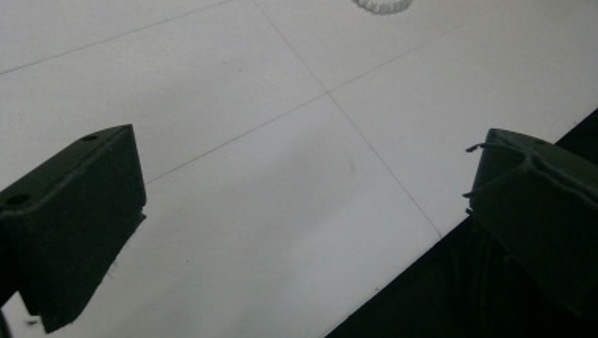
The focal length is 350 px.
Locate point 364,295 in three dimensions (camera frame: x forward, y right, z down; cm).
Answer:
(17.0, 3.2, 6.3)

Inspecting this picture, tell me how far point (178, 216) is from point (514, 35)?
11.40 inches

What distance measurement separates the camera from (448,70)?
249 mm

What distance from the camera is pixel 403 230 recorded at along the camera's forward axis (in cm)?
19.0

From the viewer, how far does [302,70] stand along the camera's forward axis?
0.219 m

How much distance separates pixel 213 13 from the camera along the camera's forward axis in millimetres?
222

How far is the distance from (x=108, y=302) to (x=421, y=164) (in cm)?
17.9

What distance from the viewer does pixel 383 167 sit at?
0.203 m

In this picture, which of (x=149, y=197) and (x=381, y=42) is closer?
(x=149, y=197)

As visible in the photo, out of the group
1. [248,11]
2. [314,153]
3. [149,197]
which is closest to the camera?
[149,197]

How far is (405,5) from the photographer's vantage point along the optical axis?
0.267 metres

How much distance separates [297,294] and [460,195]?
0.115 metres

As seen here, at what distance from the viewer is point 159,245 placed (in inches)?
6.20

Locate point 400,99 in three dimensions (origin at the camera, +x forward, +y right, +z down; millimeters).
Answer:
(228, 66, -46)

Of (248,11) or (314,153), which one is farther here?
(248,11)

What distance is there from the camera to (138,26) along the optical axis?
20.5 cm

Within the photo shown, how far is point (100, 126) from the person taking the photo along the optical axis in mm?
174

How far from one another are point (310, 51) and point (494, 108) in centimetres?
13.4

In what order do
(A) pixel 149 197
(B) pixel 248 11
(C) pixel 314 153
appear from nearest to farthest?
(A) pixel 149 197 → (C) pixel 314 153 → (B) pixel 248 11

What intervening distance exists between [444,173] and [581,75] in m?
0.170

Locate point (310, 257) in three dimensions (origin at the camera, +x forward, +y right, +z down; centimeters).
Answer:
(17.2, 0.5, 4.4)

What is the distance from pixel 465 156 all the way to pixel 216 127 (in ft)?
0.506

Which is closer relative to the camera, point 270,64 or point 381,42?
point 270,64
